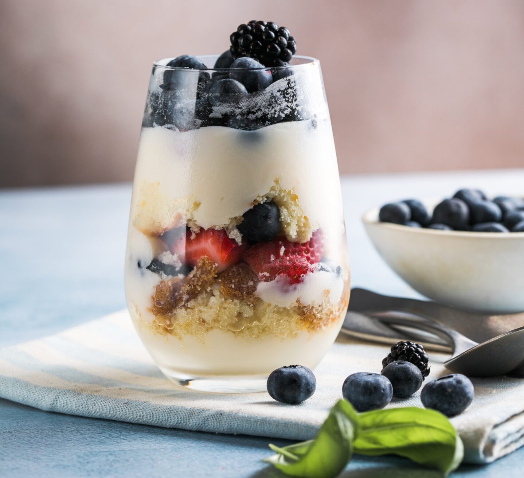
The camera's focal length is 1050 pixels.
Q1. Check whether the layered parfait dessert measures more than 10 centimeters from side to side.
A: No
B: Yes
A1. A

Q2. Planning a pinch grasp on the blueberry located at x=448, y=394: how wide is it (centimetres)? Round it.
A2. 2 centimeters

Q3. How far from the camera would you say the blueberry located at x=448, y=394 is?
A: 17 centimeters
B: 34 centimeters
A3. B

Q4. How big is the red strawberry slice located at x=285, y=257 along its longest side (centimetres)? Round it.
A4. 3 centimeters

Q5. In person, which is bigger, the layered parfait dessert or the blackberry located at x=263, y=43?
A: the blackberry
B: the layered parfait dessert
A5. B

